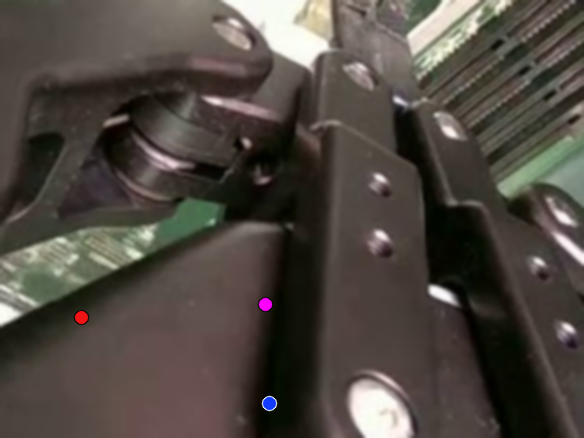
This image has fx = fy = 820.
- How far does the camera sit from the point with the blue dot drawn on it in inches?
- The depth is 3 inches.
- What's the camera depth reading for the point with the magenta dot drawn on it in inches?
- The camera is 3 inches from the point with the magenta dot drawn on it.
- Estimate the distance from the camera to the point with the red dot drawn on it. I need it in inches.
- Around 3 inches.
